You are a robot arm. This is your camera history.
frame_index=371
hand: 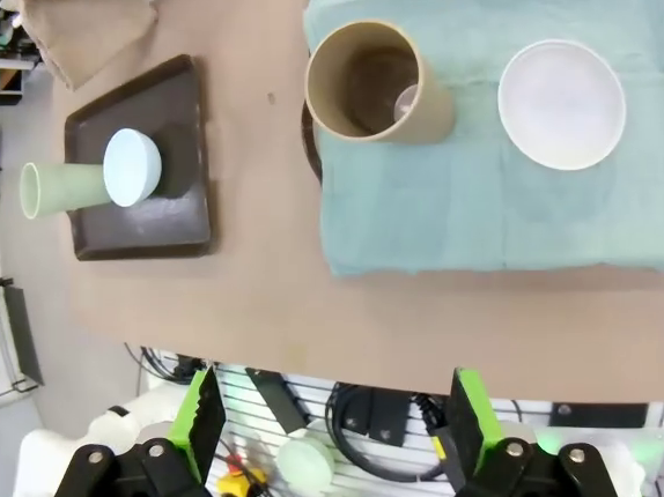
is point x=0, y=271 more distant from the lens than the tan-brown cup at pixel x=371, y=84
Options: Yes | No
Yes
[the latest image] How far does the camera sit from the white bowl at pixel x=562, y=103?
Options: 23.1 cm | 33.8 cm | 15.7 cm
33.8 cm
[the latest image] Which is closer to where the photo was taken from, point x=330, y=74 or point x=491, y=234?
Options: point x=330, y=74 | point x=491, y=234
point x=330, y=74
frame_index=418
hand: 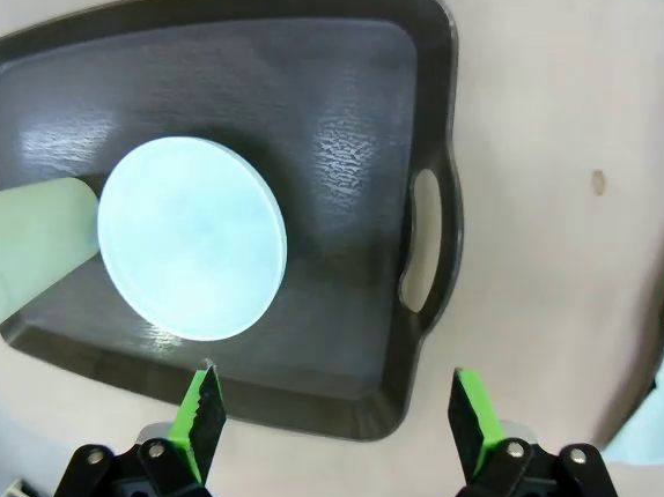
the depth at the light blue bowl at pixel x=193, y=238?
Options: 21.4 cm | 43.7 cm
21.4 cm
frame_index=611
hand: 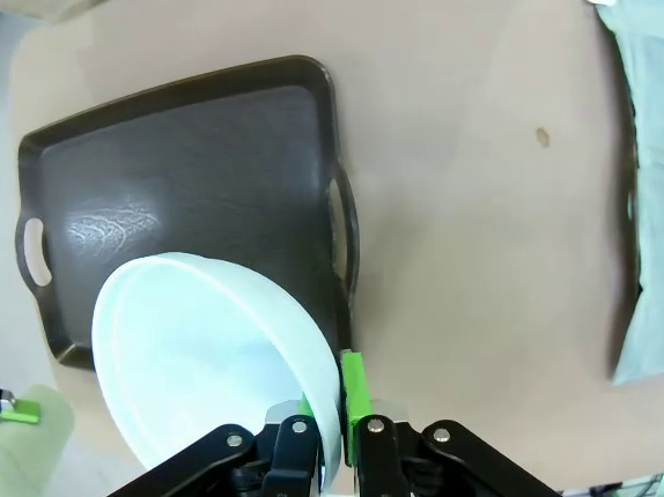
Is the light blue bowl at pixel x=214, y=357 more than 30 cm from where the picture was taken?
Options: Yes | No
No
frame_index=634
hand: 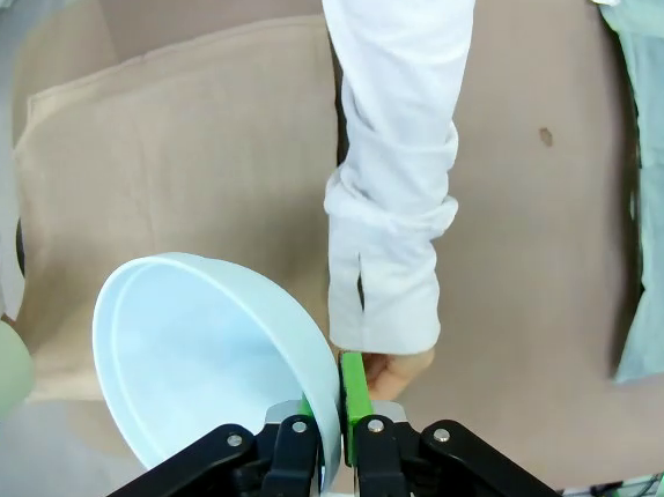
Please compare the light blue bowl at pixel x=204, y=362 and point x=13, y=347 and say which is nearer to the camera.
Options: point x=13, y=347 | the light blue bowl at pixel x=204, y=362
the light blue bowl at pixel x=204, y=362
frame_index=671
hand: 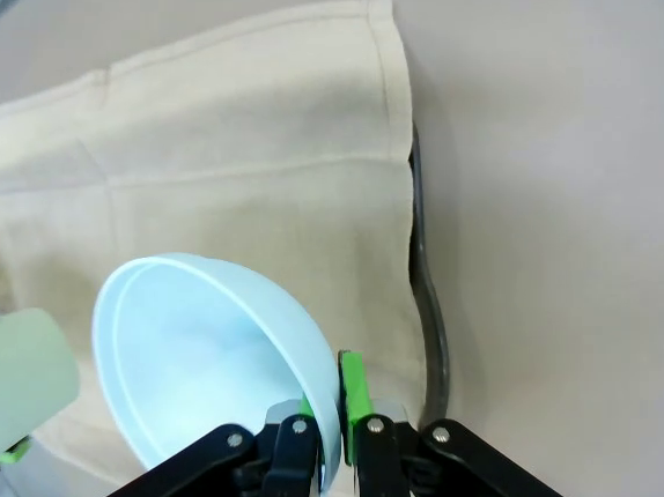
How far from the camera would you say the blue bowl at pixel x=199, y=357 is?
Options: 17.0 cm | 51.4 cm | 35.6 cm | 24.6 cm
17.0 cm
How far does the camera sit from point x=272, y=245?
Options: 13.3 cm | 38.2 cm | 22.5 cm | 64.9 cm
22.5 cm
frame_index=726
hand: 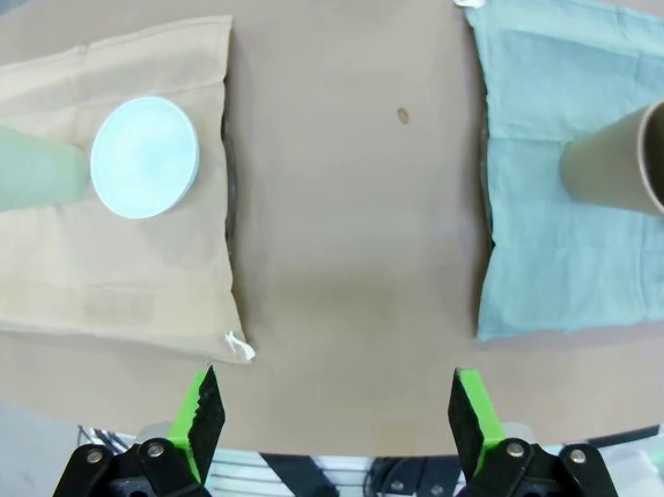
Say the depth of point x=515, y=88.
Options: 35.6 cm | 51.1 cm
35.6 cm
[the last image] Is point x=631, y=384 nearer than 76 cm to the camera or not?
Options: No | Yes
Yes
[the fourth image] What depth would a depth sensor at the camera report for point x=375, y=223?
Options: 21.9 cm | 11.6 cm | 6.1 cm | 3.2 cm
21.9 cm
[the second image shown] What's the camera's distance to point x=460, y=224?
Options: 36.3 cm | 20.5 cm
20.5 cm
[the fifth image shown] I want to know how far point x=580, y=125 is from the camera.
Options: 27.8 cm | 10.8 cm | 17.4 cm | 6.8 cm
17.4 cm
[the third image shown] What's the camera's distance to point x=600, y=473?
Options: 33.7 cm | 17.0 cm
33.7 cm
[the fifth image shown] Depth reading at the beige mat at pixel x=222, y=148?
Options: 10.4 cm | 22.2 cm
22.2 cm
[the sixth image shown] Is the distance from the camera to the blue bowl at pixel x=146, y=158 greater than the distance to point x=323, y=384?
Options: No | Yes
No
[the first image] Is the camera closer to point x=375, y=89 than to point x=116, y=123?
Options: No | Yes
Yes
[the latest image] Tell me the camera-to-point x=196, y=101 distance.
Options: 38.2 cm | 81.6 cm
38.2 cm
